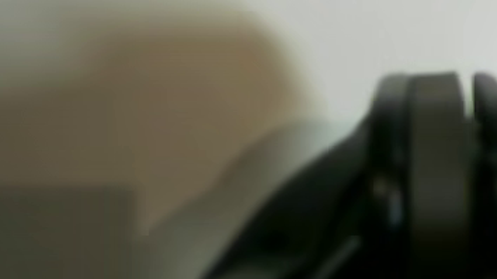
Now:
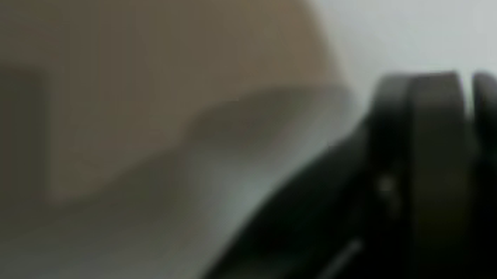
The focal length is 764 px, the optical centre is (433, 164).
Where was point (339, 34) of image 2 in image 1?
out of view
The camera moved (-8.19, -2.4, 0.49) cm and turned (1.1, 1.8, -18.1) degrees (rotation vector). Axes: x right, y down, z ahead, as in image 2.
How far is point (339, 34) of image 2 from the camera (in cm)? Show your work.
In image 1: out of view, so can't triangulate
Depth by eye ≈ 14.7 cm
